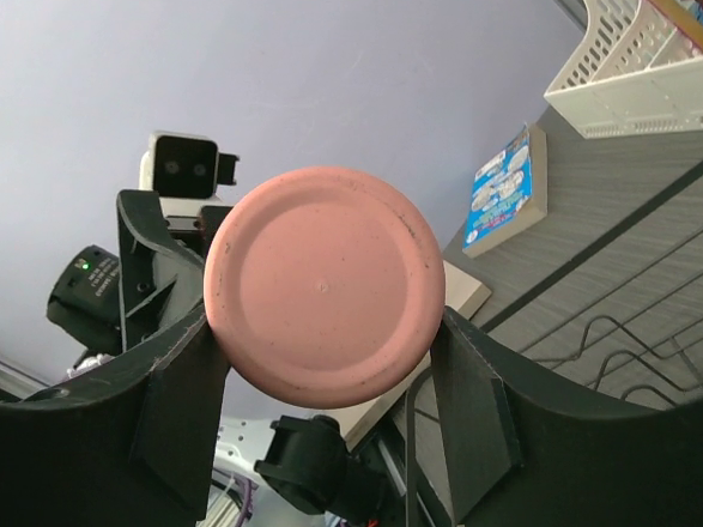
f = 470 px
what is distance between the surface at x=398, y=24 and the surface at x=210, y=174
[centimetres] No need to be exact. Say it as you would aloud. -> fifty-four centimetres
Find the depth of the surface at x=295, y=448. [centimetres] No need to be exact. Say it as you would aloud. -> forty-nine centimetres
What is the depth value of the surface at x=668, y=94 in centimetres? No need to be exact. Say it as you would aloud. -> forty-five centimetres
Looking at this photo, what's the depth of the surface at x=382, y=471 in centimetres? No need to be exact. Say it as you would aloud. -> fifty-seven centimetres
